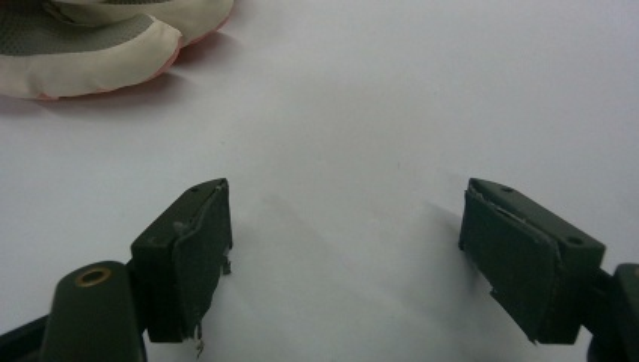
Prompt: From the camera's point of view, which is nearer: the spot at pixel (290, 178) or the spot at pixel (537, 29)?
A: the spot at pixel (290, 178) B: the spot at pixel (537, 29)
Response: A: the spot at pixel (290, 178)

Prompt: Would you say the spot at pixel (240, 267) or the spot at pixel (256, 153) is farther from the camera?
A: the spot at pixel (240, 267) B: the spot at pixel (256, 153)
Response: B: the spot at pixel (256, 153)

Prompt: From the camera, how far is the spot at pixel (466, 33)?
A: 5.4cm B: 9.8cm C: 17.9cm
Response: C: 17.9cm

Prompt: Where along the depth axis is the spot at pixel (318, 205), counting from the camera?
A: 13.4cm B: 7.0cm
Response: A: 13.4cm

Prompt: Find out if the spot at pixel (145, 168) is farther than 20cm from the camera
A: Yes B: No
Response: B: No

